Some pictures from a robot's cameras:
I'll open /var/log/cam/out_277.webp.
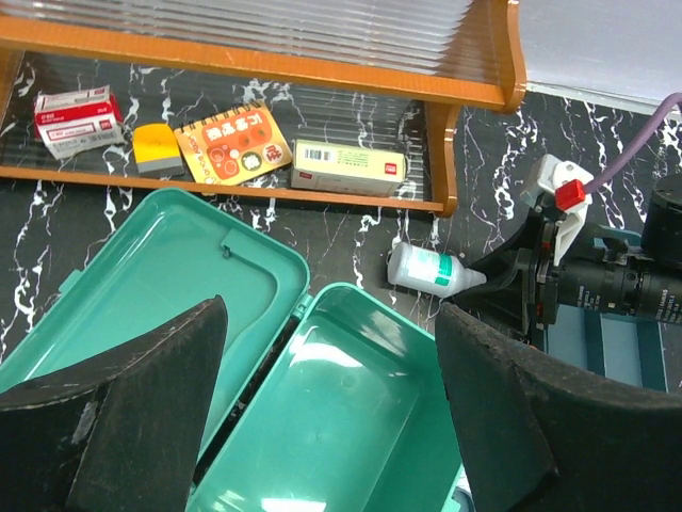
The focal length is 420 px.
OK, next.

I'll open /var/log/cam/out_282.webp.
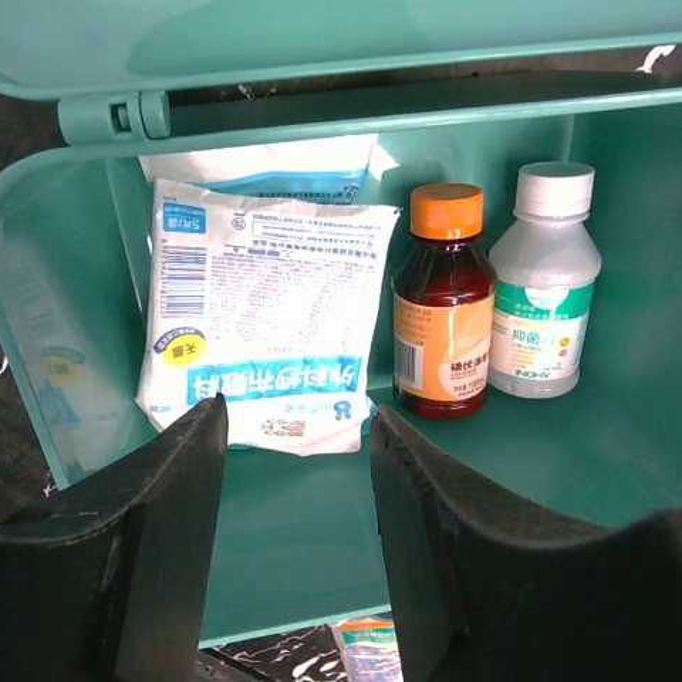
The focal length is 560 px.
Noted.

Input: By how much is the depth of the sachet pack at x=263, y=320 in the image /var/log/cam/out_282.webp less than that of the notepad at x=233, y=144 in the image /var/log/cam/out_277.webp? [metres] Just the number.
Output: 0.230
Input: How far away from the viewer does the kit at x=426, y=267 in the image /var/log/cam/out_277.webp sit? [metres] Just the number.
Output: 0.424
